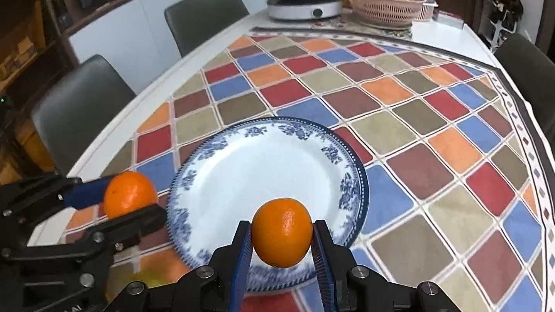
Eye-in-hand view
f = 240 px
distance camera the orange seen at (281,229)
Close to 9.9 cm.
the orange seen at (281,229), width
Close to 2.7 cm.
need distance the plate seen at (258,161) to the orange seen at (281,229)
I'd say 18.7 cm.
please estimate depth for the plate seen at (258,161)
Somewhere near 28.1 cm.
